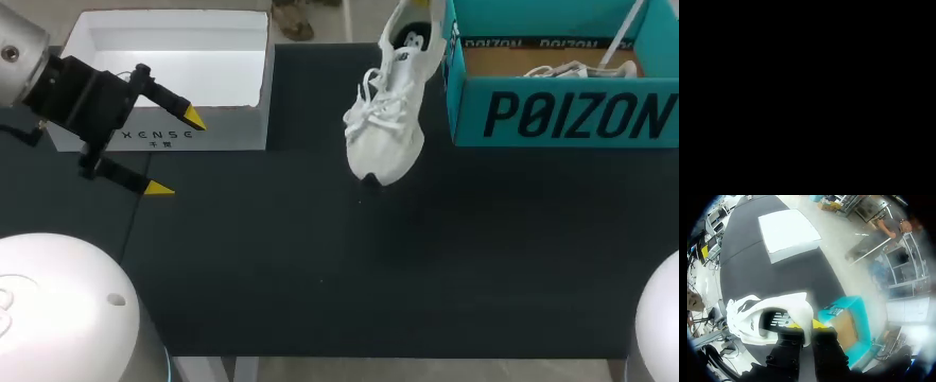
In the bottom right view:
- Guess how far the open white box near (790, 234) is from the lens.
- Maybe 34.3 centimetres.
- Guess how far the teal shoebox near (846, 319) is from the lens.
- Maybe 45.6 centimetres.
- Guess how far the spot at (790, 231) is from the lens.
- Maybe 34.6 centimetres.
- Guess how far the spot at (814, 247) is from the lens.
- Maybe 44.5 centimetres.
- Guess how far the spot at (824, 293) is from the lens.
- Maybe 44.9 centimetres.
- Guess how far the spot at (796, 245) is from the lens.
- Maybe 34.7 centimetres.
